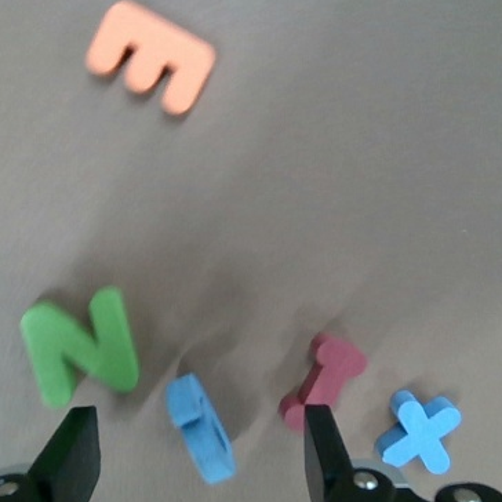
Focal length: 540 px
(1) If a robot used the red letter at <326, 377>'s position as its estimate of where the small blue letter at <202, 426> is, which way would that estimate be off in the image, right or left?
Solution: right
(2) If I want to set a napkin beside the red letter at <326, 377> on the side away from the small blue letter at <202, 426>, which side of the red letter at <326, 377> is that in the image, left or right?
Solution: right
